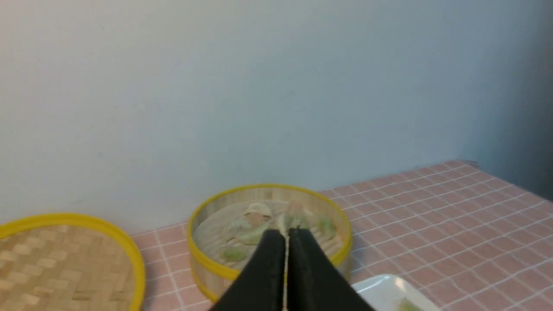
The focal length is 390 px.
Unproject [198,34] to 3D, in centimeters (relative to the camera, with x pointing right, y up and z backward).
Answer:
(-12.4, 19.5, -60.6)

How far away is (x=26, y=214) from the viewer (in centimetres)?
60.9

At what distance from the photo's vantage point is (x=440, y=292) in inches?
22.89

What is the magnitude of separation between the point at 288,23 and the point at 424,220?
450 mm

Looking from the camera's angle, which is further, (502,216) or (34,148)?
(502,216)

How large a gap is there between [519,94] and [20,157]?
1125mm

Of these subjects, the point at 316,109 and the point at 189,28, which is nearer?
the point at 189,28

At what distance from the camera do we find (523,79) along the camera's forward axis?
3.330 ft

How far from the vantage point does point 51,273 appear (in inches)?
21.95

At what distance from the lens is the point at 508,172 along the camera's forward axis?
3.869ft

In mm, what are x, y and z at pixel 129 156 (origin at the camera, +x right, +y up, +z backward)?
(-244, 6, -641)

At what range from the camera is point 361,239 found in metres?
0.701

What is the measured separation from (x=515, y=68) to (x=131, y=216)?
96.0 centimetres

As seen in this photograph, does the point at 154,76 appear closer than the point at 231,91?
Yes

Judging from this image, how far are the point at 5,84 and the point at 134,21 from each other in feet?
0.618

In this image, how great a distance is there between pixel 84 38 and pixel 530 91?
3.525 ft

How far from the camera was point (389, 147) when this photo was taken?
0.905 metres

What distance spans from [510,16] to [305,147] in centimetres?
57.2

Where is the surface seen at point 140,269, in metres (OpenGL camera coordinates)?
(-0.200, -0.158, -0.568)

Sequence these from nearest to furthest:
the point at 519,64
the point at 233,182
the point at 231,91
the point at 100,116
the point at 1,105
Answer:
the point at 1,105, the point at 100,116, the point at 231,91, the point at 233,182, the point at 519,64

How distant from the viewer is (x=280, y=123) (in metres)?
0.745

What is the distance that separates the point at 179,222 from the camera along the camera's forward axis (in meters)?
0.738

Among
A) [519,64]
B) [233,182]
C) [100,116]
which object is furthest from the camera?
[519,64]
